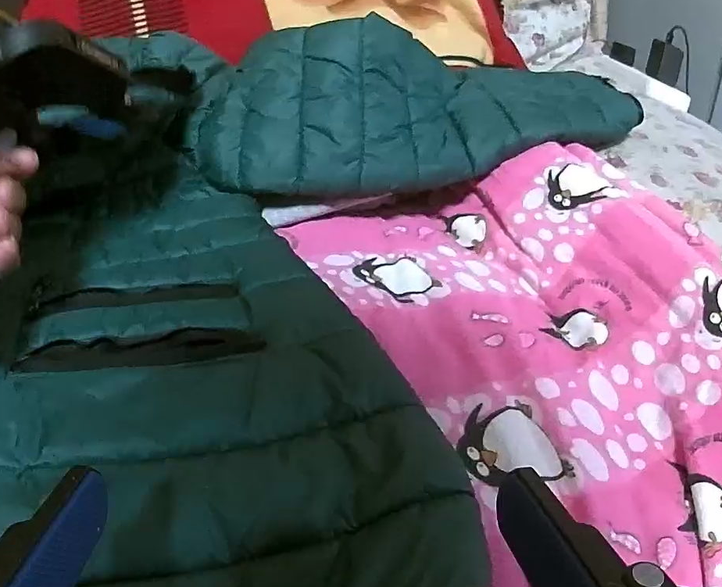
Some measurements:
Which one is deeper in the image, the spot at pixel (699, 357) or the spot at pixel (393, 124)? The spot at pixel (393, 124).
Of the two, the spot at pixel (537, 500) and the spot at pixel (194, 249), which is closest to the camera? The spot at pixel (537, 500).
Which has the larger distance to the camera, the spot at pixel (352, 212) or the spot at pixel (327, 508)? The spot at pixel (352, 212).
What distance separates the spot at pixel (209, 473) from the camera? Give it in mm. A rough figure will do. About 143mm.
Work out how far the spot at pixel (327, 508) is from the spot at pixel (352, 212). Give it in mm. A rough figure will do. About 283mm.
